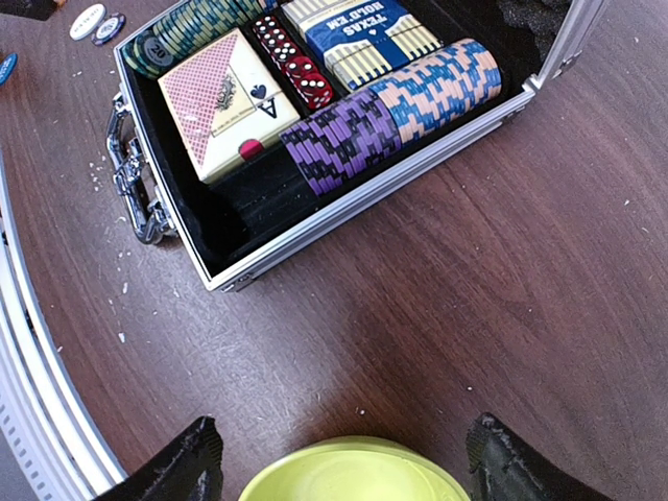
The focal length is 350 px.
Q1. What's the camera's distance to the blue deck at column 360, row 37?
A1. 18.5 centimeters

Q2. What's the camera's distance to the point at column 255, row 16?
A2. 20.1 centimeters

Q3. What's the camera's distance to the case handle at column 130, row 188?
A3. 20.2 centimeters

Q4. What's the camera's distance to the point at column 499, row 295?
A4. 18.2 centimeters

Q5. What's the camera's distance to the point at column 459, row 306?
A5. 18.3 centimeters

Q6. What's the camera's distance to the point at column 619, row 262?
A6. 17.6 centimeters

